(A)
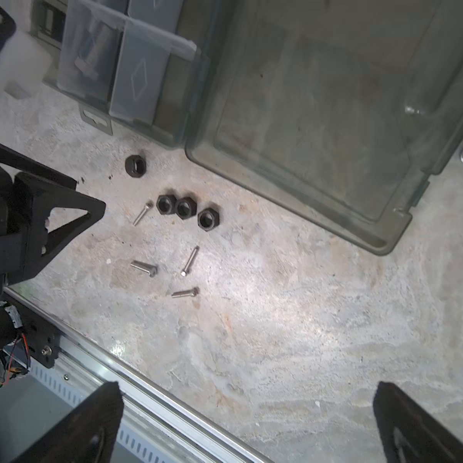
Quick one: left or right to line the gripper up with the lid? right
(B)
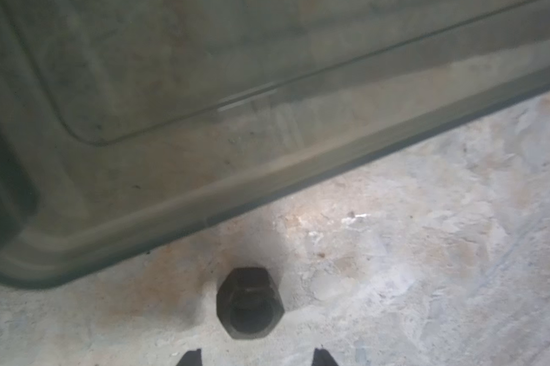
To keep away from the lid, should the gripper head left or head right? right
